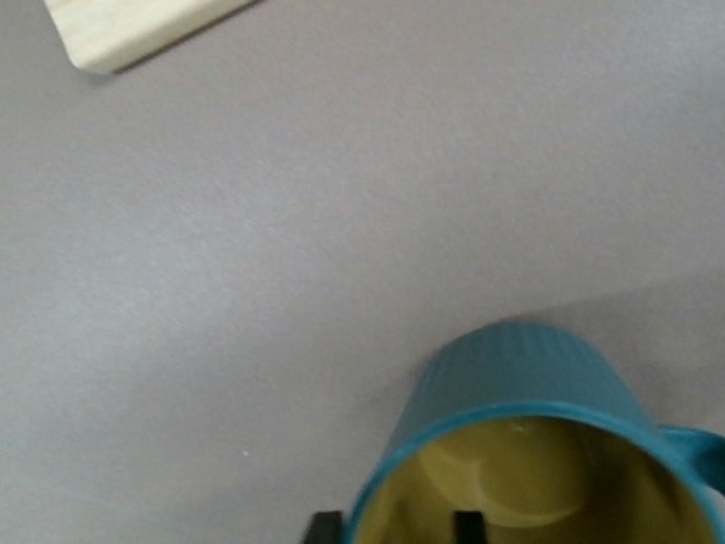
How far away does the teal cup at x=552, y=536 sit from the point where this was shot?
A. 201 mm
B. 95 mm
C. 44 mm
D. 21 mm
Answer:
A
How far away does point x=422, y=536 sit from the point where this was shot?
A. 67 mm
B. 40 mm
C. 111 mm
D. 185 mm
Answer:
D
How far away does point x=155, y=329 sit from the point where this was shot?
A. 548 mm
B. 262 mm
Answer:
B
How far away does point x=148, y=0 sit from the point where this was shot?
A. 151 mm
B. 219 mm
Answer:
B
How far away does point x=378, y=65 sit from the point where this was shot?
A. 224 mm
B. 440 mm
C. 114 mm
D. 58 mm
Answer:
A
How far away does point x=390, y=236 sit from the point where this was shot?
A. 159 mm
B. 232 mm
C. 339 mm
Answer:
B
